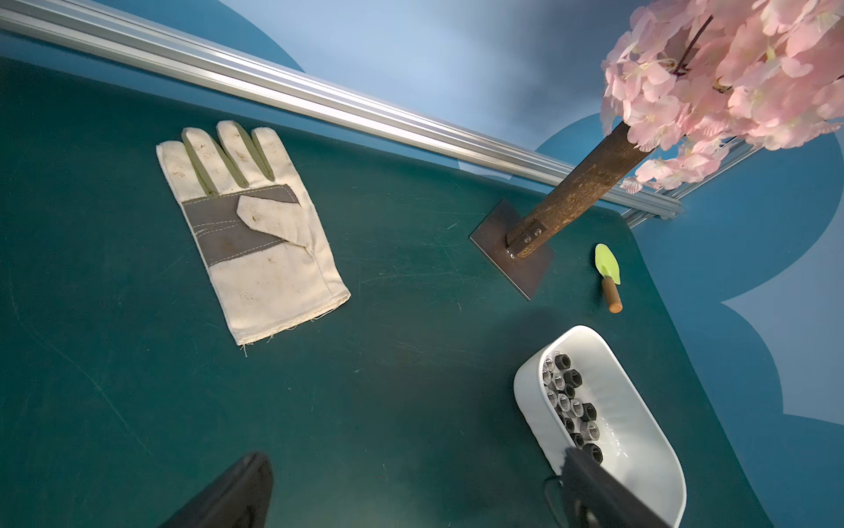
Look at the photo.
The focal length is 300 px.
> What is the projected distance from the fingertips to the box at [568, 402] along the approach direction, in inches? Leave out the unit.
9.4
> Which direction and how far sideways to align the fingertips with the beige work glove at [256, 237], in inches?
7.1 to the left
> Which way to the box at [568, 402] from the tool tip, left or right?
right
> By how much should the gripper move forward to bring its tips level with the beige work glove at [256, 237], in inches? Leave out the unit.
9.9
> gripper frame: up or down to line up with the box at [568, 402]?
down
